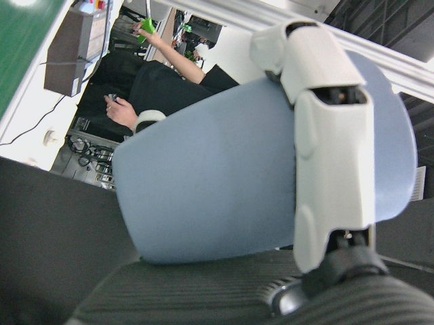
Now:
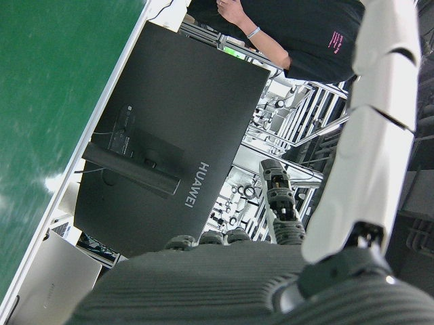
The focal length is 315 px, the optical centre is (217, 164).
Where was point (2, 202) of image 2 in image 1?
out of view
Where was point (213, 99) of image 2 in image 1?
[95, 241]
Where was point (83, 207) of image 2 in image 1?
out of view
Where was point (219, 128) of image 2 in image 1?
[107, 274]
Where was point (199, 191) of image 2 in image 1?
out of view
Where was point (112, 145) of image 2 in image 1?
out of view
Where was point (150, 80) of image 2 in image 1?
[15, 227]
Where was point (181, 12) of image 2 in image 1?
[70, 112]
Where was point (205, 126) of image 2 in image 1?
[90, 274]
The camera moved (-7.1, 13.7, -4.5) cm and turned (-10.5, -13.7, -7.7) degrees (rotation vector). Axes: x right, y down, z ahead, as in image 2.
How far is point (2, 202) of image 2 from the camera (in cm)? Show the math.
Match in image 1: out of view, so can't triangulate
Depth ≈ 21.9 cm
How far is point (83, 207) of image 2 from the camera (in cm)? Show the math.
Match in image 1: out of view, so can't triangulate
Depth ≈ 76.7 cm
